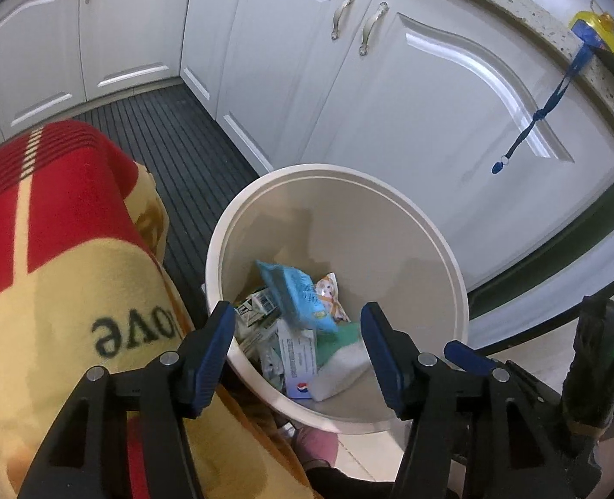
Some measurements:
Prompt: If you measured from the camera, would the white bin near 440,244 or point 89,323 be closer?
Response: Point 89,323

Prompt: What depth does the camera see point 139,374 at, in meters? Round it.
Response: Roughly 0.07 m

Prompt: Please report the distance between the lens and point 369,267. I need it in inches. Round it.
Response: Roughly 15 in

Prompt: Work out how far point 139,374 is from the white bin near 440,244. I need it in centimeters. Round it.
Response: Roughly 31 cm

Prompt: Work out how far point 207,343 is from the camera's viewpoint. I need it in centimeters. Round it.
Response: Roughly 9 cm

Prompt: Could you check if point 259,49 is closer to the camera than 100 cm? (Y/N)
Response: Y

